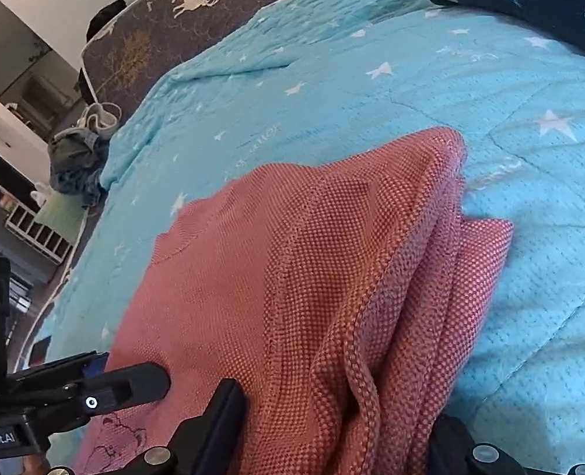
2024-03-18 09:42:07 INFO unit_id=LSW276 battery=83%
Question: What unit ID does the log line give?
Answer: LSW276

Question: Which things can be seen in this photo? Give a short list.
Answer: red cloth, blue star-patterned bedding, black gripper, dark patterned headboard or panel, bundled fabric

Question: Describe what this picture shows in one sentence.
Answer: A black gripper holds a bunched-up reddish-pink cloth over a light blue cover patterned with white stars.

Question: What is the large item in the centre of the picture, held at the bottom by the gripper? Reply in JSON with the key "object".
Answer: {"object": "reddish-pink cloth"}

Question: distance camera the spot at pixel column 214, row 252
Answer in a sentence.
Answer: The estimated depth of the spot at pixel column 214, row 252 from the camera is 18 centimeters.

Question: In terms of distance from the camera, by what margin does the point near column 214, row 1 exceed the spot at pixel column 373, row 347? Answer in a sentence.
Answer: The additional distance from the camera to the point near column 214, row 1, beyond the spot at pixel column 373, row 347, is 88 centimeters.

